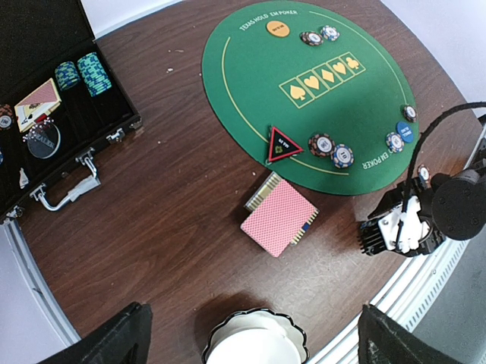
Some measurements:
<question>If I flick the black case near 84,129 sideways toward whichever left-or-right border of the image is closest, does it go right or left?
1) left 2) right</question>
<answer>1)</answer>
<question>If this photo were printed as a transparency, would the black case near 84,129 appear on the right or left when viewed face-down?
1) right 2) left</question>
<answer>1)</answer>
